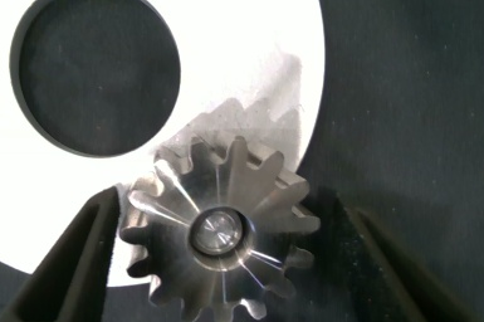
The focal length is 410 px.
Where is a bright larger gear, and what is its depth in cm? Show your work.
Location: (218, 220)
Opposite edges: (204, 306), (237, 139)
Apparent size = sqrt((237 - 204)^2 + (306 - 139)^2) = 170 px
Physical size: about 4.5 cm
Distance = focal length * physical size / apparent size = 410 * 4.5 / 170 = 10.9 cm
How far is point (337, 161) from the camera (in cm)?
14.1
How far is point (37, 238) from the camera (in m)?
0.14
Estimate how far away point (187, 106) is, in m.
0.13
